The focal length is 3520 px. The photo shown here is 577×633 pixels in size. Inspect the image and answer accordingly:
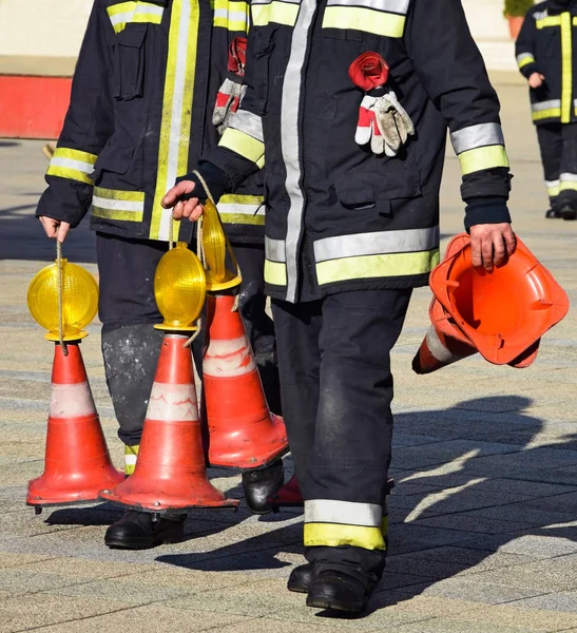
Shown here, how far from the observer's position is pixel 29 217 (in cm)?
3219

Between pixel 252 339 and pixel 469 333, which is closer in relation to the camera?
pixel 469 333

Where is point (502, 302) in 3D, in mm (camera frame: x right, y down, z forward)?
(607, -40, 9977)

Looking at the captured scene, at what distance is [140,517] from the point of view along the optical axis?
424 inches

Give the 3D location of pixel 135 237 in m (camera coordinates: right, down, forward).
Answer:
(-0.49, -0.25, 11.29)

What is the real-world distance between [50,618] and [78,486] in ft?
7.70

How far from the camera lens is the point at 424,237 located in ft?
32.2

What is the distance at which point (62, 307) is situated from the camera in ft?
37.4

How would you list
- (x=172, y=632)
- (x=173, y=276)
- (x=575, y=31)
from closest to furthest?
1. (x=172, y=632)
2. (x=173, y=276)
3. (x=575, y=31)

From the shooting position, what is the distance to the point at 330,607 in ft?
29.7

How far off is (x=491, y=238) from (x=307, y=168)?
0.58 meters

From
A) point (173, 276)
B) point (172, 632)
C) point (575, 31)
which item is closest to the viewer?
point (172, 632)

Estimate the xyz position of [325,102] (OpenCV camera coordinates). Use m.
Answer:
(0.10, -0.59, 9.65)

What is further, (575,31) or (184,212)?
(575,31)

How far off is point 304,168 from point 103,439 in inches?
86.7

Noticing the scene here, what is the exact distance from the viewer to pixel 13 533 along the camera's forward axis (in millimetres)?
11000

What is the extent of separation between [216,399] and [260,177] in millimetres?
909

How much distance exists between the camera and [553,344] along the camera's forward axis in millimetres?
18750

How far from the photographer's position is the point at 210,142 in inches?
448

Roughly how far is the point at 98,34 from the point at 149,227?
678 mm

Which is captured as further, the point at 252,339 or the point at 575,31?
the point at 575,31

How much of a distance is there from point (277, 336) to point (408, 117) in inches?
36.2

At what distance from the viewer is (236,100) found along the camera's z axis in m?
11.1
